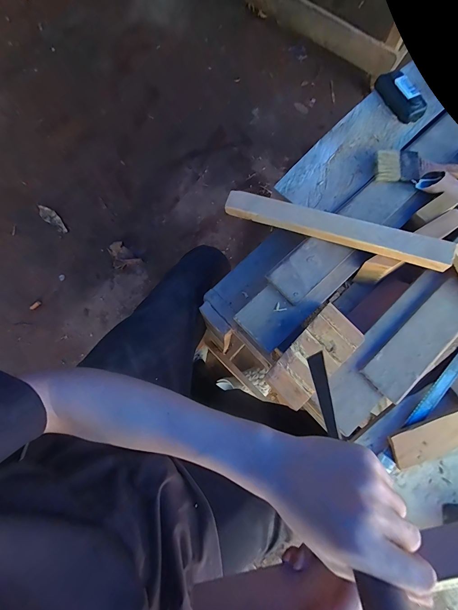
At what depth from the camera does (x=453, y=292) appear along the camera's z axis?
44.7cm

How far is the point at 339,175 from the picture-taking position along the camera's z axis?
506 millimetres

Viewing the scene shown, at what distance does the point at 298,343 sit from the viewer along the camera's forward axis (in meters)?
0.409

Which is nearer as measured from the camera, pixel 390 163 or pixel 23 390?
pixel 23 390

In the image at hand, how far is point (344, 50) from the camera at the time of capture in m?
1.233

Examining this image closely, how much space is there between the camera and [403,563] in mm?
191

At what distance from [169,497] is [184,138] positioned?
1.445 meters

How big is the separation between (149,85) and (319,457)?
1666 mm

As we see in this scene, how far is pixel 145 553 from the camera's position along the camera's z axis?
13.50 inches

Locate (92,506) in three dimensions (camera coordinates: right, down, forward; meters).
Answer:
(-0.159, 0.235, 0.336)

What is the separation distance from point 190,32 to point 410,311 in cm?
169.1

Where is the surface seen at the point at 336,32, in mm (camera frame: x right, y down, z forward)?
(451, -1150, 1214)

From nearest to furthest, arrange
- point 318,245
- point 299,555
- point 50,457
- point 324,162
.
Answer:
1. point 299,555
2. point 50,457
3. point 318,245
4. point 324,162

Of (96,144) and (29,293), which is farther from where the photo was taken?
(96,144)

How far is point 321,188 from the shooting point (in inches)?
19.78

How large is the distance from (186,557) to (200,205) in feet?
3.818

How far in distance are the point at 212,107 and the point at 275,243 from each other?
1.170 meters

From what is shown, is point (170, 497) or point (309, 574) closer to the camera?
point (309, 574)

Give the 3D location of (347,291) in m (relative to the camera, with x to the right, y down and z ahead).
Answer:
(0.215, -0.025, 0.521)

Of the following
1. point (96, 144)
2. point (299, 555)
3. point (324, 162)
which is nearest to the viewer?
point (299, 555)

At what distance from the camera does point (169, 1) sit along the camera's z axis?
1428mm

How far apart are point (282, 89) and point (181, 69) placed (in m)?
0.487

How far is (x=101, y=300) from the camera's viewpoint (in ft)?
3.828
